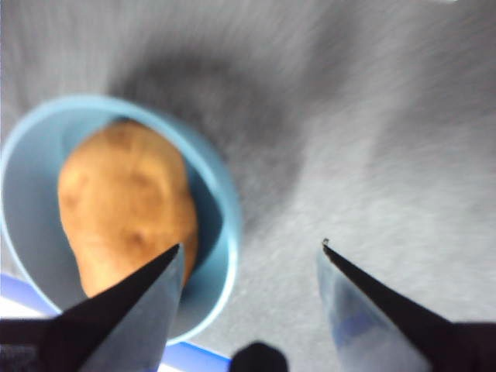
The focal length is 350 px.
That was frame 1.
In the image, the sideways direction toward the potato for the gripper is left.
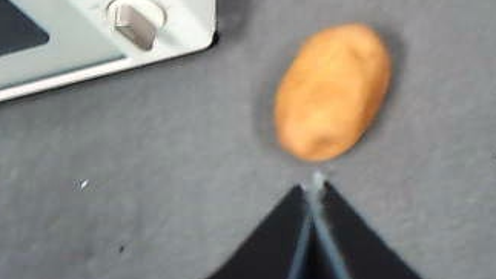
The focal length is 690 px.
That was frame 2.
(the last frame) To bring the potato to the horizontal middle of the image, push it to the left.
